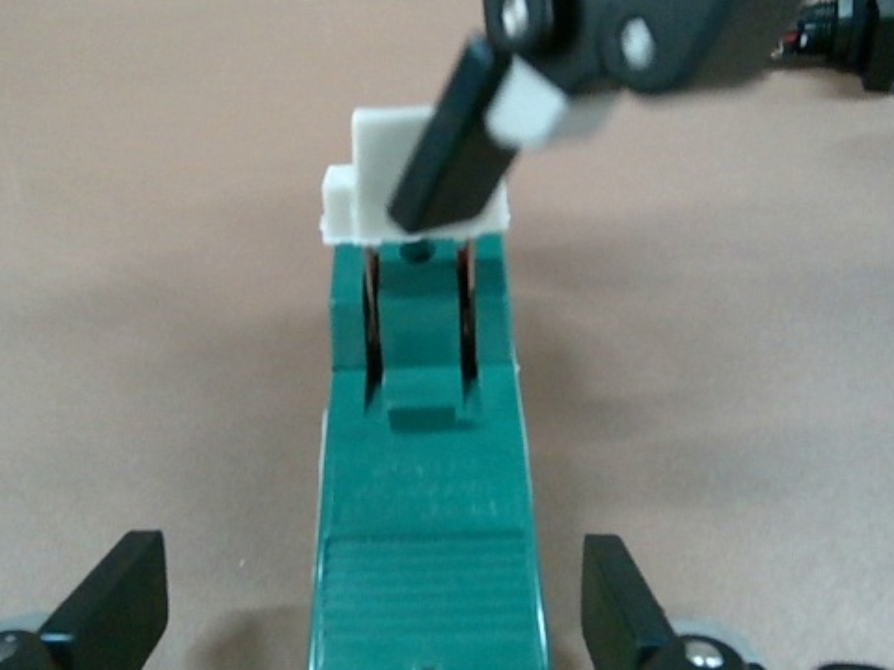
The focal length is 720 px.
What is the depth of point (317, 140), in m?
0.287
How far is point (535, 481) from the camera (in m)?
0.180
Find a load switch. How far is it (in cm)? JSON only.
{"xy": [423, 501], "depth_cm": 14.3}
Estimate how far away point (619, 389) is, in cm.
19.9
